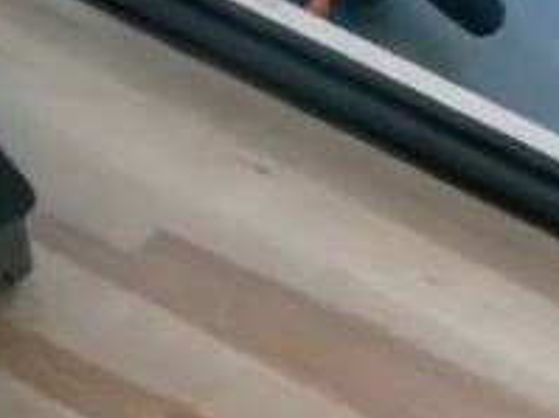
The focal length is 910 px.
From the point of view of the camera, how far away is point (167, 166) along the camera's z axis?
368 mm

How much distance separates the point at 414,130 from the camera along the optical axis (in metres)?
0.35

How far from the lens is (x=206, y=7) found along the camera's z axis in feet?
1.27

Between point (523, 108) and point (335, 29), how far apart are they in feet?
3.66

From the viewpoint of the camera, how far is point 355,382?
316 millimetres

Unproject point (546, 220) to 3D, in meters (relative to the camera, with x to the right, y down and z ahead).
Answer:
(0.101, 0.003, 0.340)

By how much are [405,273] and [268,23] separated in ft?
0.37

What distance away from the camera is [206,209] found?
0.36 metres

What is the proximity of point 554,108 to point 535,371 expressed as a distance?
120.7 centimetres

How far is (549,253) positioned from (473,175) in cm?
4.1

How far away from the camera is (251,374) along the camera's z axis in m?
0.32

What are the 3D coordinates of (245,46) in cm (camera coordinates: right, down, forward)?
(-1.0, -6.2, 37.6)

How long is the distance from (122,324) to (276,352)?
54 millimetres

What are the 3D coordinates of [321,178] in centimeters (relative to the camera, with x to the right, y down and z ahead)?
(1.7, -1.2, 36.0)

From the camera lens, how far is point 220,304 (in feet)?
1.11

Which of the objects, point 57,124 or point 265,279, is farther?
point 57,124

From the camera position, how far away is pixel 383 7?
157.4 cm

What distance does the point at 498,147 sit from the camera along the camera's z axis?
1.122ft

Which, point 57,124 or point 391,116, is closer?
point 391,116

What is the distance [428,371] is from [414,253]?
4.7 centimetres

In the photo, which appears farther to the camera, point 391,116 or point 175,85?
point 175,85
